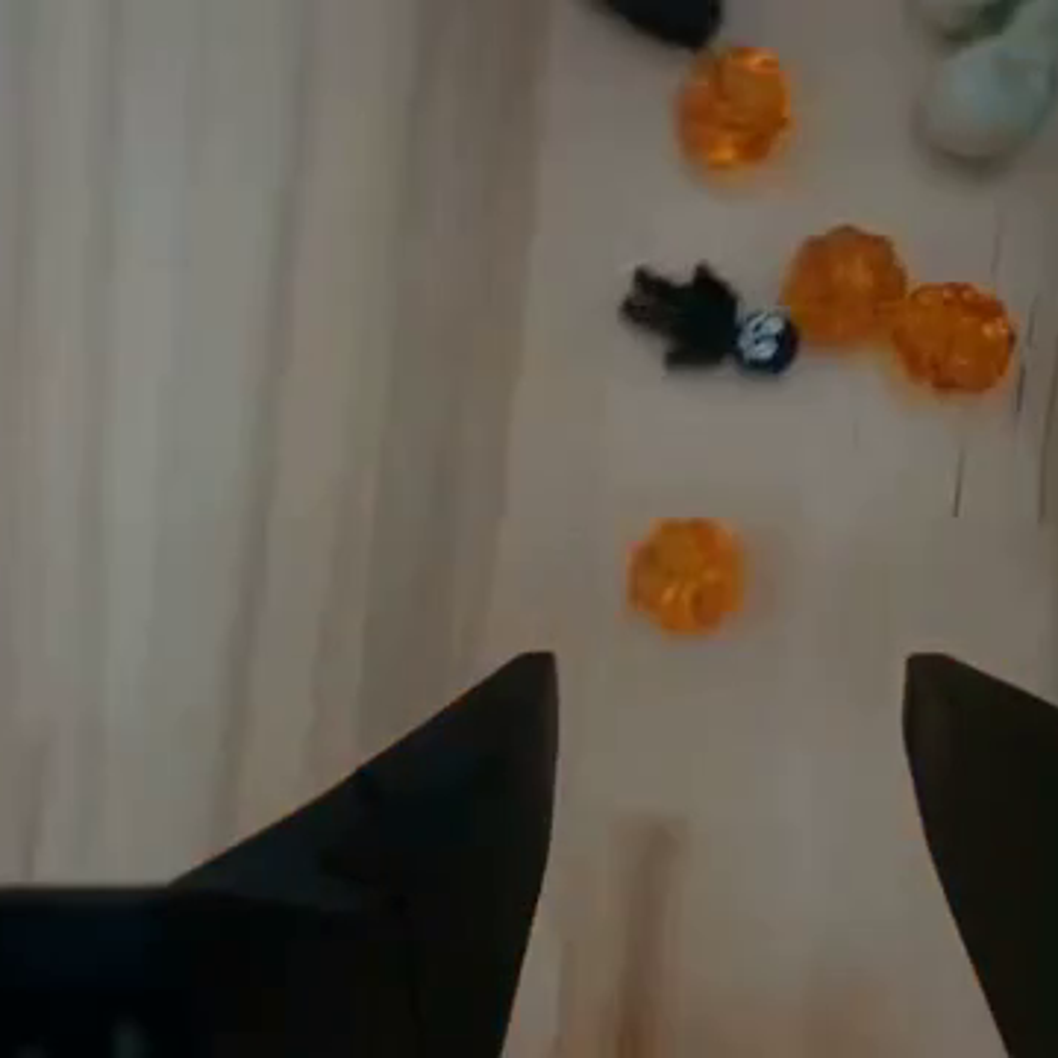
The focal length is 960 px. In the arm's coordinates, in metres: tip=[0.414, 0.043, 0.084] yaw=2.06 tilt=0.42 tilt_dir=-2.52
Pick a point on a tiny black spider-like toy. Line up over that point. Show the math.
Tiny black spider-like toy: at (692, 310)
Where the gripper would land: (744, 661)
Gap right in the image: about -0.009 m
Gap up in the image: about 0.068 m
Image right, in the arm's axes = (cos(yaw), sin(yaw)) = (cos(2.06), sin(2.06)) = (-0.470, 0.883)
Image up, in the arm's axes = (-sin(yaw), cos(yaw)) = (-0.883, -0.470)
Move = gap right * image right + gap up * image up = -0.009 * (-0.470, 0.883) + 0.068 * (-0.883, -0.470) = (-0.056, -0.040) m
Goal = tip + move = (0.414, 0.043) + (-0.056, -0.040) = (0.358, 0.003) m
Distance to move = sqrt((-0.056)^2 + (-0.040)^2) = 0.069 m
Already lined up (within 0.02 m)? 0.069 >= 0.02, so no
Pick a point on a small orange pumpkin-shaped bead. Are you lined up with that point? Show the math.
Small orange pumpkin-shaped bead: at (692, 556)
Where the gripper would land: (744, 661)
Gap right in the image: about -0.010 m
Gap up in the image: about 0.021 m
Image right, in the arm's axes = (cos(yaw), sin(yaw)) = (cos(2.06), sin(2.06)) = (-0.470, 0.883)
Image up, in the arm's axes = (-sin(yaw), cos(yaw)) = (-0.883, -0.470)
Move = gap right * image right + gap up * image up = -0.010 * (-0.470, 0.883) + 0.021 * (-0.883, -0.470) = (-0.014, -0.019) m
Goal = tip + move = (0.414, 0.043) + (-0.014, -0.019) = (0.400, 0.024) m
Distance to move = sqrt((-0.014)^2 + (-0.019)^2) = 0.024 m
Lined up (within 0.02 m)? 0.024 >= 0.02, so no
